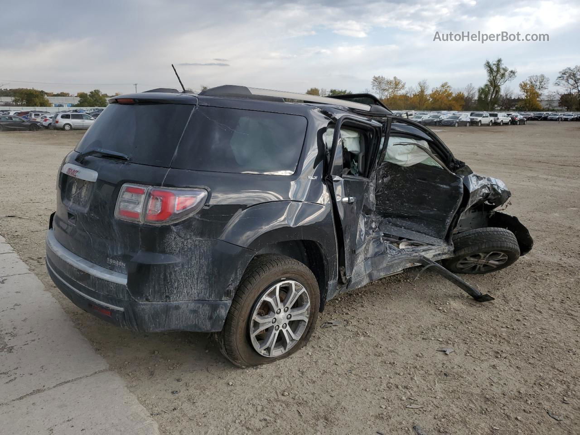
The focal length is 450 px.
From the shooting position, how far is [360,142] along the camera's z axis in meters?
3.84

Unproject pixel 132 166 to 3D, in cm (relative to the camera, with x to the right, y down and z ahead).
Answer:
(-95, -31, 272)

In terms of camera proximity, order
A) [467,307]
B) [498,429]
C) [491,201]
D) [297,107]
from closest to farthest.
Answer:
[498,429], [297,107], [467,307], [491,201]

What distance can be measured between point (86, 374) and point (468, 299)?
11.3ft

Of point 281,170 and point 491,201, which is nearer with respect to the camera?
point 281,170

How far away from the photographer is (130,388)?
2855 mm

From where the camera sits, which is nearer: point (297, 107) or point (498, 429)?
point (498, 429)

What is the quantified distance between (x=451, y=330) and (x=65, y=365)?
295 cm

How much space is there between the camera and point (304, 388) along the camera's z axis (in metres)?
2.94

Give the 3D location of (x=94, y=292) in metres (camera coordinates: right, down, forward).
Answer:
(-1.19, 0.45, 2.76)

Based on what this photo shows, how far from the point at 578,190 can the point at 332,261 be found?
9653 millimetres

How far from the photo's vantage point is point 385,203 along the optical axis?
17.3ft

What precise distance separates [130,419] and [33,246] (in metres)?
3.69

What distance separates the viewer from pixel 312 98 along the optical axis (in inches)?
148

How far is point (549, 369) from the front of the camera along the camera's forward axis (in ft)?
10.6

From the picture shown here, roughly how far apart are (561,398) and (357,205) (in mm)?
1861

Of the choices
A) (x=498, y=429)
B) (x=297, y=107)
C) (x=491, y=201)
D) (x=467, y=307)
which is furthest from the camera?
(x=491, y=201)

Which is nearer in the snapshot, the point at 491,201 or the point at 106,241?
the point at 106,241

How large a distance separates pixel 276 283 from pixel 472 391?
1453 mm

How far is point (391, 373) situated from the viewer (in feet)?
10.3

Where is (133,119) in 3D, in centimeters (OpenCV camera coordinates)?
(-103, -64, 297)

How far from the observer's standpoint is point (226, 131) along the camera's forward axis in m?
2.85

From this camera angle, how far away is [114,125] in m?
3.09
